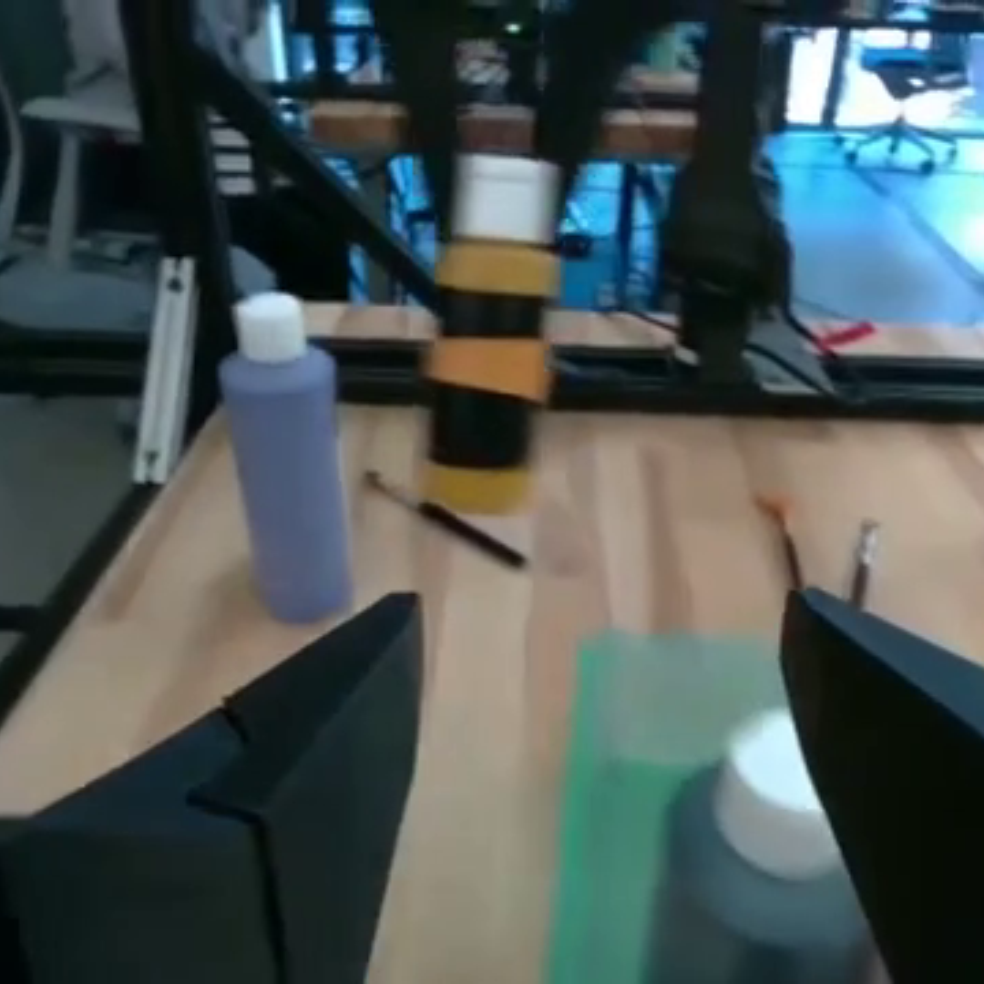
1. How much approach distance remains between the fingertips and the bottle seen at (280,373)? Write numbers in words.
twenty-eight centimetres
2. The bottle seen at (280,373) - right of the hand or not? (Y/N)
N
